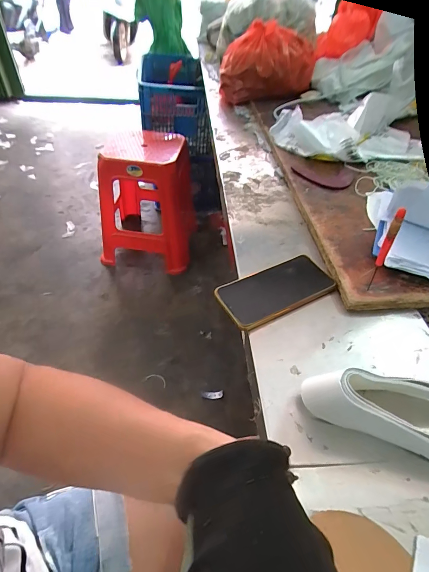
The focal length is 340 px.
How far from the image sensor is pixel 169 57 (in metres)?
1.61

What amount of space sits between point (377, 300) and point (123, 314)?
3.524 feet

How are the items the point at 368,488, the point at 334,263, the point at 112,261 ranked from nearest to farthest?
the point at 368,488 < the point at 334,263 < the point at 112,261

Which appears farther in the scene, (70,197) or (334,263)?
(70,197)

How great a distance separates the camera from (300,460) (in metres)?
0.32

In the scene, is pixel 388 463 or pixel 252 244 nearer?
pixel 388 463

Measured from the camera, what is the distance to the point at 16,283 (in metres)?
1.45

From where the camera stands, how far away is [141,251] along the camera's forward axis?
1.50 metres

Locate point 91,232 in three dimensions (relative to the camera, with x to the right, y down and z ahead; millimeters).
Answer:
(-643, -283, 1765)

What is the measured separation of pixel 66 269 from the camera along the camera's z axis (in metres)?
1.52

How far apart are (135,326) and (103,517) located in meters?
0.98

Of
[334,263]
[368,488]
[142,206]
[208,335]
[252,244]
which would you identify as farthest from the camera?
[142,206]

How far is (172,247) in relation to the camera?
4.960 ft

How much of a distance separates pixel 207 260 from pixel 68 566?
4.026ft

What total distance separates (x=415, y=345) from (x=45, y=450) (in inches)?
16.08

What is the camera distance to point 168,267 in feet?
5.02

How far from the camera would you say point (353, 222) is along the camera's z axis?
1.861ft

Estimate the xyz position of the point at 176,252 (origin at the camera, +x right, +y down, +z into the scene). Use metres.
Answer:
(-0.175, -0.153, 1.543)

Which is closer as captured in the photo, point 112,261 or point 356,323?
point 356,323

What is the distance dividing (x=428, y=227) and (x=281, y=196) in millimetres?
255

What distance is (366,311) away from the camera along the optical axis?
1.474ft

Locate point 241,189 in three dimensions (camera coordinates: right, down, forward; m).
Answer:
(0.053, -0.190, 0.663)

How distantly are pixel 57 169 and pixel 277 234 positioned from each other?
2221 millimetres
